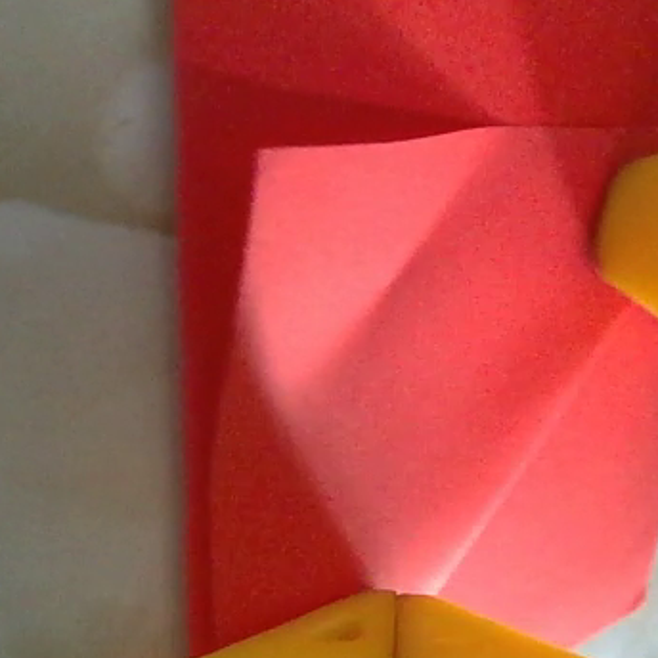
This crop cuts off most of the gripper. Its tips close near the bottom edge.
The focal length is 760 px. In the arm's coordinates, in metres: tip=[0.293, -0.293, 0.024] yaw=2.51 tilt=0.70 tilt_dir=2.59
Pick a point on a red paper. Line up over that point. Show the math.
Red paper: at (435, 412)
Where the gripper would land: (364, 602)
Offset right in the picture ~ 0.011 m
Offset up in the picture ~ 0.024 m
Picture right, in the arm's axes = (cos(yaw), sin(yaw)) = (cos(2.51), sin(2.51)) = (-0.807, 0.590)
Picture up, in the arm's axes = (-sin(yaw), cos(yaw)) = (-0.590, -0.807)
Move = offset right * picture right + offset up * picture up = 0.011 * (-0.807, 0.590) + 0.024 * (-0.590, -0.807) = (-0.023, -0.013) m
Target = tip + move = (0.293, -0.293) + (-0.023, -0.013) = (0.270, -0.306) m
Length of the move = sqrt((-0.023)**2 + (-0.013)**2) = 0.026 m
Lined up to begin with (within 0.02 m)? 0.026 >= 0.02, so no
